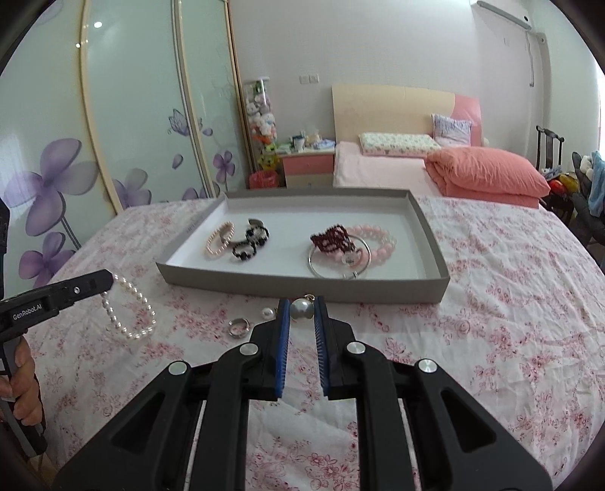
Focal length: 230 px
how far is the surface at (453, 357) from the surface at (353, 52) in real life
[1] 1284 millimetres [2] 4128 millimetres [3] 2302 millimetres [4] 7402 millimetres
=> [3]
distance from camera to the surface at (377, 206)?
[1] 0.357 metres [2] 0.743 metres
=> [1]
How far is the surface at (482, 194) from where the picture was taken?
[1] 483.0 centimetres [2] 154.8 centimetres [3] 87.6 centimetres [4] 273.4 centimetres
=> [3]
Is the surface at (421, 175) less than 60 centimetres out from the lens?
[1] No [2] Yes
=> [1]
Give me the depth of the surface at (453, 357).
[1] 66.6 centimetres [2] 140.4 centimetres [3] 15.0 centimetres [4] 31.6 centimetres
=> [3]
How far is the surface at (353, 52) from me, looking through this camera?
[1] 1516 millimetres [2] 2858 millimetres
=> [1]
